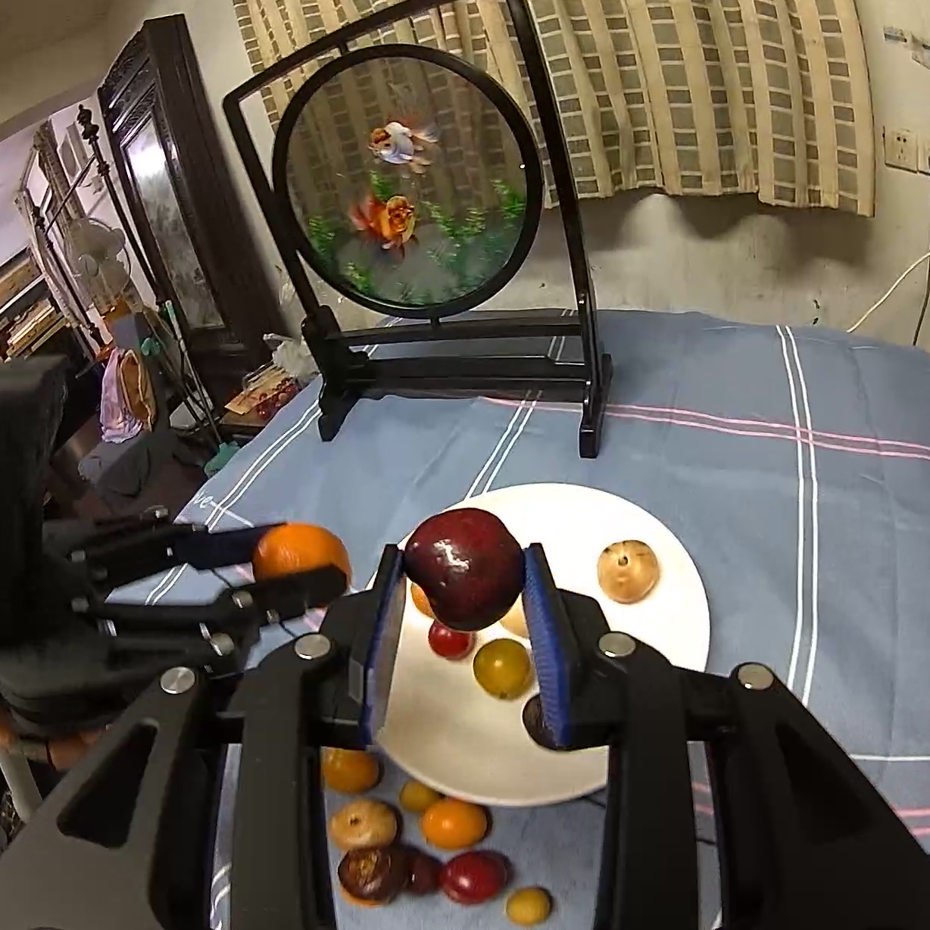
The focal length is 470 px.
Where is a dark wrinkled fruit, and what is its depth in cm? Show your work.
Position in the image: (462, 555)
Endpoints: (435, 516), (501, 617)
Apparent size = sqrt((501 - 435)^2 + (617 - 516)^2) = 121 px
Physical size: about 3.0 cm
Distance = focal length * physical size / apparent size = 470 * 3.0 / 121 = 11.7 cm
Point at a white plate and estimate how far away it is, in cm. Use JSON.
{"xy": [454, 736], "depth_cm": 27.1}
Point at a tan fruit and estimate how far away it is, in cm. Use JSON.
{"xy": [630, 569], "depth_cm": 30.4}
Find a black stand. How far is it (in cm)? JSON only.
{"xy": [352, 374], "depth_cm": 61.6}
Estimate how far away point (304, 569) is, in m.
0.17
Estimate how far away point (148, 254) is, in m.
1.50
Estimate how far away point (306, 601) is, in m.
0.16
